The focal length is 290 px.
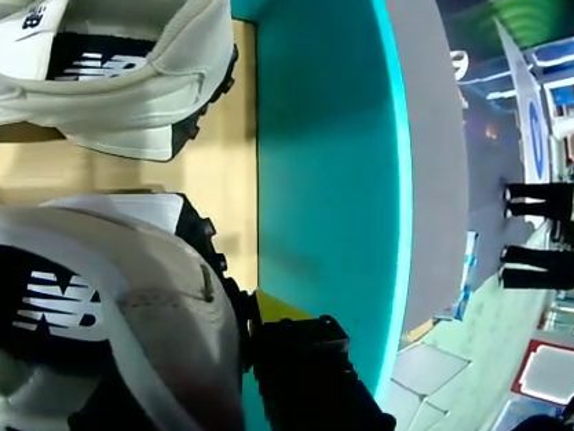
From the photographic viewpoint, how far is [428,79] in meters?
0.353

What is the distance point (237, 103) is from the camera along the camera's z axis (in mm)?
210

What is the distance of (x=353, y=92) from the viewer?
127mm

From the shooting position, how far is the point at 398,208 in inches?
4.35

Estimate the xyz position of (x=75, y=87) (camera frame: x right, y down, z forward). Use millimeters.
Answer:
(-80, -48, 82)

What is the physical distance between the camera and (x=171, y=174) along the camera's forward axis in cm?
19.0

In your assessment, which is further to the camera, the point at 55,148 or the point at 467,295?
the point at 467,295

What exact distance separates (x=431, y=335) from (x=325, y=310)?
2.070 m

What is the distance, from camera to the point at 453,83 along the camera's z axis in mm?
397

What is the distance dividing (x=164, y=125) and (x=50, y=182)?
9.6 centimetres

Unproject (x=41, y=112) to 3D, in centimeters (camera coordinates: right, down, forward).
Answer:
(-10.3, -4.2, 8.6)

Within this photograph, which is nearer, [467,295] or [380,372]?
[380,372]

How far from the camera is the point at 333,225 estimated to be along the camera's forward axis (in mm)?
145

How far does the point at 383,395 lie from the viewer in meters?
0.118

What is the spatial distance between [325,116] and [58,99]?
0.419 ft

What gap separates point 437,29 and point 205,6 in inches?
19.29
